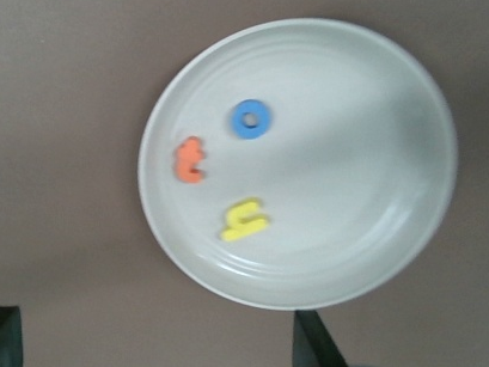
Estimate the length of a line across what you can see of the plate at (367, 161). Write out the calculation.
Actual size ≈ 19.9 cm
Edge pixels: (138, 164), (457, 164)
Apparent size = 457 − 138 = 319 px
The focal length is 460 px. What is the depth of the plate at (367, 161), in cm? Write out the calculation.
Distance = focal length × actual size / apparent size = 460 × 19.9 / 319 = 28.7 cm
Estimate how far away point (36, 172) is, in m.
0.329
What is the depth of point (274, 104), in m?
0.300
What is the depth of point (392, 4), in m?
0.281
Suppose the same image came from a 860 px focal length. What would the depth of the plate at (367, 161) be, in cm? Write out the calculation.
Distance = focal length × actual size / apparent size = 860 × 19.9 / 319 = 53.6 cm
